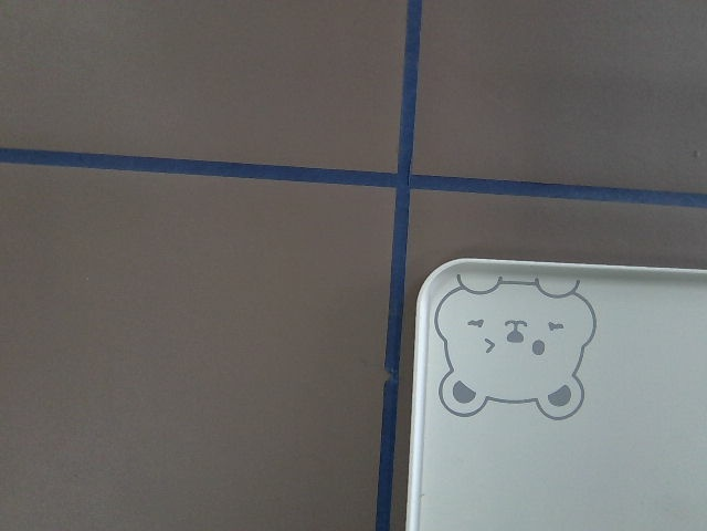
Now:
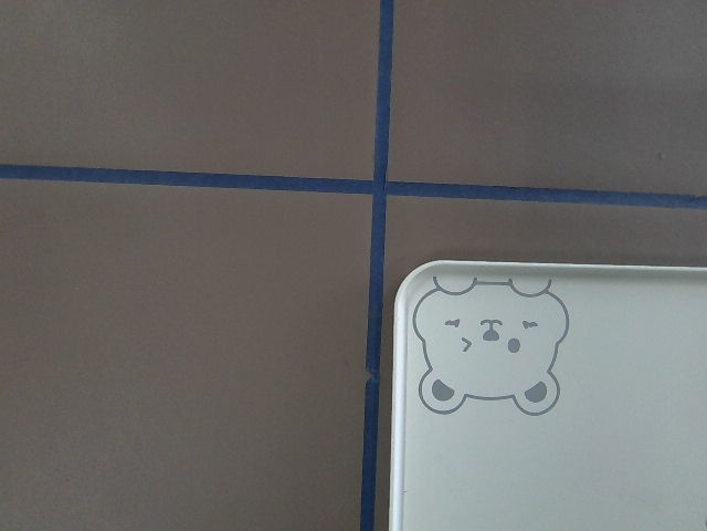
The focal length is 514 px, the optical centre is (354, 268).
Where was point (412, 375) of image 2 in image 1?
[433, 376]
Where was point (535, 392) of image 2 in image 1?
[559, 395]
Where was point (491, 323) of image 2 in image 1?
[515, 324]
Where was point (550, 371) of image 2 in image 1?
[575, 374]
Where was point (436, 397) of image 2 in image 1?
[457, 399]
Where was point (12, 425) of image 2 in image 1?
[19, 419]
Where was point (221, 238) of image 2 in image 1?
[238, 230]
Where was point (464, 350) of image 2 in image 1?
[487, 351]
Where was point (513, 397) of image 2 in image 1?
[536, 401]
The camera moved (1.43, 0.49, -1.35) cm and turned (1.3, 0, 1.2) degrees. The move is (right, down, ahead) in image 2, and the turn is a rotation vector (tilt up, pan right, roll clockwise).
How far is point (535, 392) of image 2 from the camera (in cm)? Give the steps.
Same point in image 1: (559, 395)
Lens distortion: small
With the camera's turn undone = (559, 395) rotated by (-1.3, 0, -1.2) degrees = (563, 403)
Parallax in x = 563 - 535 = 28 px
Pixels from centre = 563 - 354 = 209 px
Depth = (focal length * move right - pixels from centre * move ahead) / parallax = (514 * 1.43 - 209 * (-1.35)) / 28 = (735.02 - (-282.15)) / 28 = 1017.17 / 28 = 36.3 cm
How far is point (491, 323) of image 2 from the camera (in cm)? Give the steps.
Same point in image 1: (515, 324)
Lens distortion: small
With the camera's turn undone = (515, 324) rotated by (-1.3, 0, -1.2) degrees = (517, 332)
Parallax in x = 517 - 491 = 26 px
Pixels from centre = 517 - 354 = 163 px
Depth = (focal length * move right - pixels from centre * move ahead) / parallax = (514 * 1.43 - 163 * (-1.35)) / 26 = (735.02 - (-220.05)) / 26 = 955.07 / 26 = 36.7 cm
